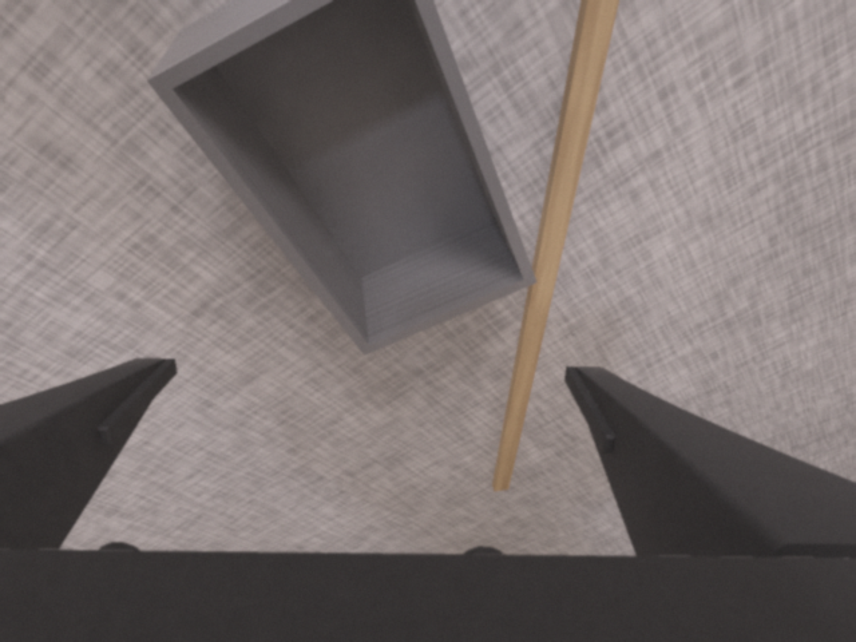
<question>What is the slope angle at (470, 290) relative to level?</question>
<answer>Approx. 90°</answer>
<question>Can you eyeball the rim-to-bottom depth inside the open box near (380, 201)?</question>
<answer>Approx. 1.3 in</answer>
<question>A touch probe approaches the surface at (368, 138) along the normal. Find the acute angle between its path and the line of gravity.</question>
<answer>Approx. 0°</answer>
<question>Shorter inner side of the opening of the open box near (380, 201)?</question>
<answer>Approx. 1.9 in</answer>
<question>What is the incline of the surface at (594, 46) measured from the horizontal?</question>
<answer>Approx. 0°</answer>
